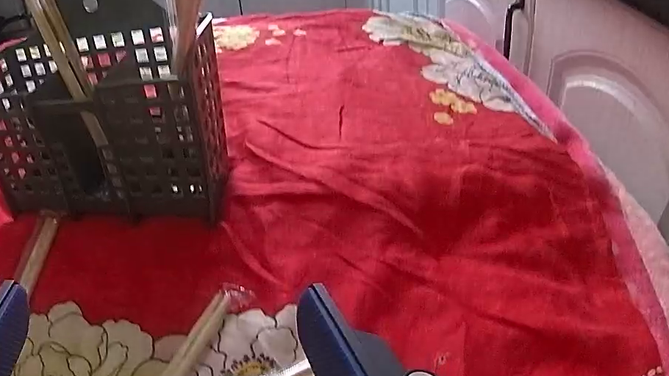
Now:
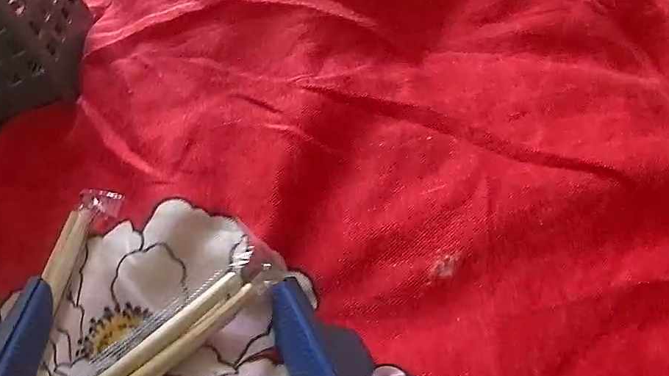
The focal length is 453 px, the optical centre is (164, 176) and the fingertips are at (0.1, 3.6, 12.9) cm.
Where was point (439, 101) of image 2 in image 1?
[446, 281]
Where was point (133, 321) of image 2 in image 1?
[262, 364]
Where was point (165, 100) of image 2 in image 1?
[289, 243]
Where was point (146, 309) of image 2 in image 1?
[273, 360]
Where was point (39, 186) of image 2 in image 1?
[185, 271]
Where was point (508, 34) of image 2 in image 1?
[493, 251]
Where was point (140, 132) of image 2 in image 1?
[270, 258]
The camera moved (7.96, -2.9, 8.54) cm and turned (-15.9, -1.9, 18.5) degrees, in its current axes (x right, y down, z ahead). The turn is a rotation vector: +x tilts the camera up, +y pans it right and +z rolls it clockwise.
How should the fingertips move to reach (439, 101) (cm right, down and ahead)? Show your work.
Same point in image 1: (446, 281)
Lens distortion: too large to triangulate
Depth by eye ≈ 11.8 cm
Right of the camera ≈ 8.4 cm
Down from the camera ≈ -2.3 cm
From the fingertips = (right, down, depth) − fingertips = (8.4, -2.3, 11.8) − (0.1, 3.6, 12.9) = (8.3, -5.9, -1.1) cm
Between the fingers? no
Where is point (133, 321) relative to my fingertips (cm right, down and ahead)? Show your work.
Same point in image 1: (262, 364)
Lens distortion: too large to triangulate
Depth by eye ≈ 12.6 cm
Right of the camera ≈ -0.9 cm
Down from the camera ≈ 4.2 cm
From the fingertips = (right, down, depth) − fingertips = (-0.9, 4.2, 12.6) − (0.1, 3.6, 12.9) = (-1.0, 0.6, -0.3) cm
Between the fingers? yes
